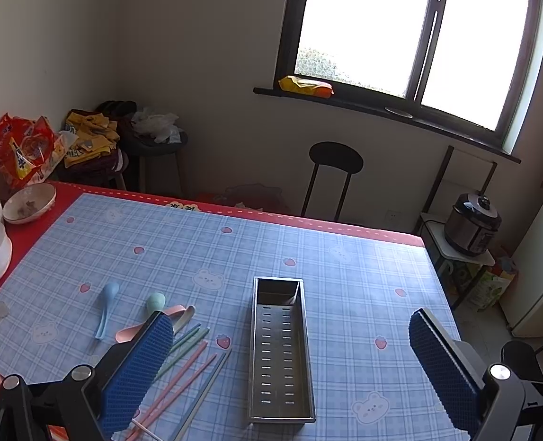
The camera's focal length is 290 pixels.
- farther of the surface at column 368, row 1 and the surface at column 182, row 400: The surface at column 368, row 1
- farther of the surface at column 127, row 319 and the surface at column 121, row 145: The surface at column 121, row 145
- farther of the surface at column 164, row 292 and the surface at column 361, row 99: The surface at column 361, row 99
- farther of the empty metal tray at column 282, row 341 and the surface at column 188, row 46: The surface at column 188, row 46
